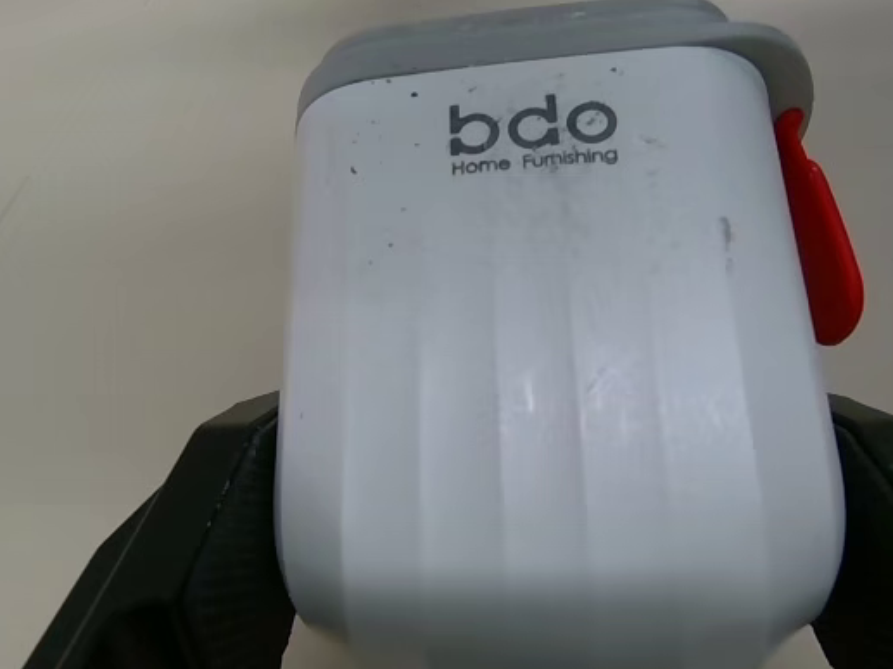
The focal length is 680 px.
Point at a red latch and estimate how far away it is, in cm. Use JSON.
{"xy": [831, 272], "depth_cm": 8.3}
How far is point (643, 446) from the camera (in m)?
0.064
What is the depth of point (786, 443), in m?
0.065
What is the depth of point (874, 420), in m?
0.073
